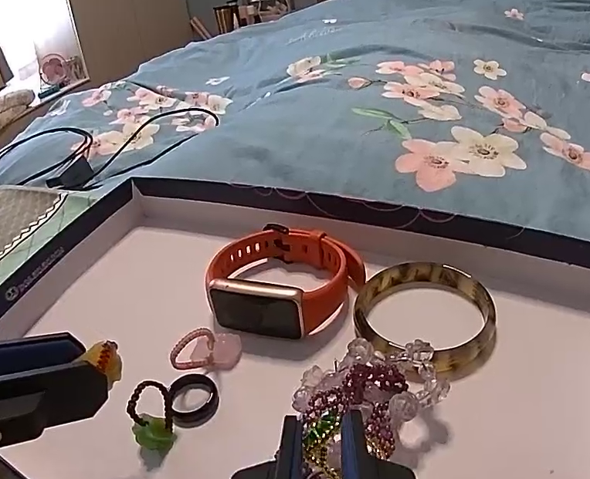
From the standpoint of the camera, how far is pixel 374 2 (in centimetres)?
149.9

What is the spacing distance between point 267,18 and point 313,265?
7.886ft

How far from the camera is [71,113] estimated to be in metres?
0.955

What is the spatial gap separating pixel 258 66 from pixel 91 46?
66.41 inches

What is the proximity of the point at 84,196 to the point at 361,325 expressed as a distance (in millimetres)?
270

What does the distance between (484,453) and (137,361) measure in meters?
0.155

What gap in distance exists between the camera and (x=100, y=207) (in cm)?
28.3

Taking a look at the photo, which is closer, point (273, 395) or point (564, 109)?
point (273, 395)

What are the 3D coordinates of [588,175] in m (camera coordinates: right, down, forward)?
(0.318, -0.082, 0.448)

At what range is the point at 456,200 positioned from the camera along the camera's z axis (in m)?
0.405

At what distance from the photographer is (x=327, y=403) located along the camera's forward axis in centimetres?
15.1

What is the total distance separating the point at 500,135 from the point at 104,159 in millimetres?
579

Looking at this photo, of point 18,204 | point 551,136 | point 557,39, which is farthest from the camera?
point 557,39

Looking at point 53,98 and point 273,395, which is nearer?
point 273,395

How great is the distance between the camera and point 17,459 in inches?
6.51

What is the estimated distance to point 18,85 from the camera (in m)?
2.163

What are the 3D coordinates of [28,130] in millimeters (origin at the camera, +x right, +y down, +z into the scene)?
(-612, -273, 960)

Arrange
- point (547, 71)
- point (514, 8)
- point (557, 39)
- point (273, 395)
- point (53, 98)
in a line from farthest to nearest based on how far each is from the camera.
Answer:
point (53, 98) → point (514, 8) → point (557, 39) → point (547, 71) → point (273, 395)

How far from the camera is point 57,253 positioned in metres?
0.257

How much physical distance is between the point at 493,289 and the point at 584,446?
90 mm

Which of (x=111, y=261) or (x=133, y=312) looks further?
(x=111, y=261)

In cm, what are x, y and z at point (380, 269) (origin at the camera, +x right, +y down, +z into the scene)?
(4.2, 1.5, 23.1)

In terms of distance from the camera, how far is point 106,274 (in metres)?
0.269
